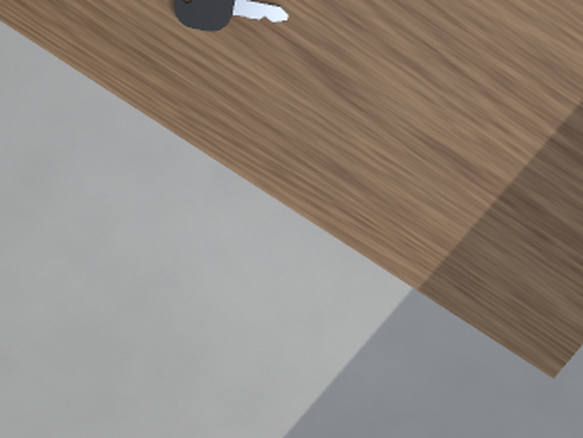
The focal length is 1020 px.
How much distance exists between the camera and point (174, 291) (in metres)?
0.39

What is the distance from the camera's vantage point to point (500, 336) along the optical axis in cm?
39.9

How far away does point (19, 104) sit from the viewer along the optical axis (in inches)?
14.36

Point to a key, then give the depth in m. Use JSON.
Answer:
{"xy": [216, 2], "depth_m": 0.350}

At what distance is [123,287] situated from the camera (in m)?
0.39
